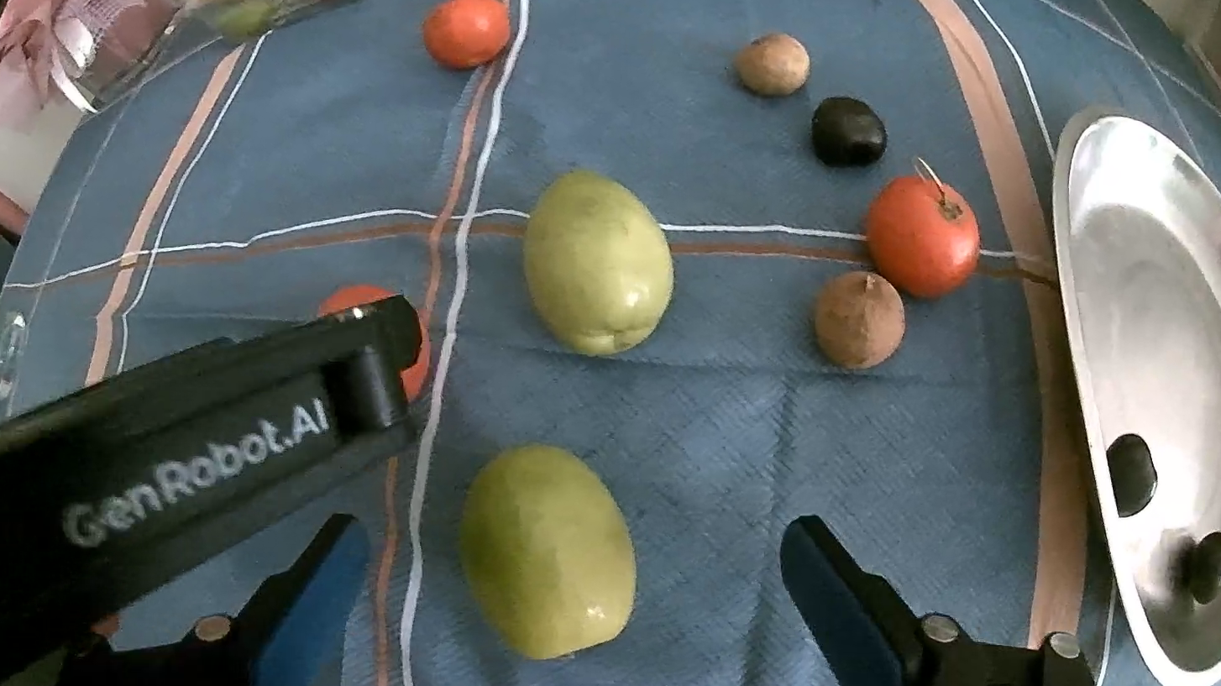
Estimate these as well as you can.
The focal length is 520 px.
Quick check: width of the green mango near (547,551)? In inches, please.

1.5 inches

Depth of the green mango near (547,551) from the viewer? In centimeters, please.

10.1 centimeters

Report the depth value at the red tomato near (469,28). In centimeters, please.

16.6 centimeters

